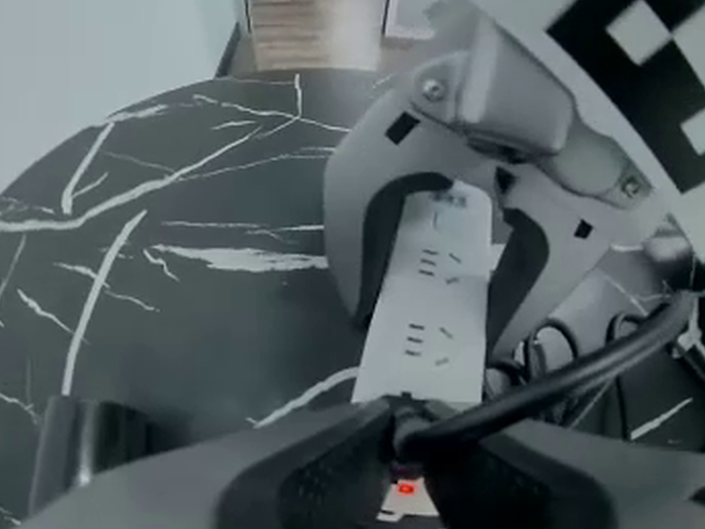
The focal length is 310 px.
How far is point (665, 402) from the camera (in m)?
0.175
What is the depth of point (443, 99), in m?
0.094
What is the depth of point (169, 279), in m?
0.152
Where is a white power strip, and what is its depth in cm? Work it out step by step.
Position in the image: (429, 283)
Edge pixels: (383, 288), (486, 301)
Size in pixels = sqrt((486 - 383)**2 + (301 - 288)**2) = 104 px
Real size ~ 5.2 cm
Depth = focal length * real size / size in pixels = 310 * 5.2 / 104 = 15.5 cm
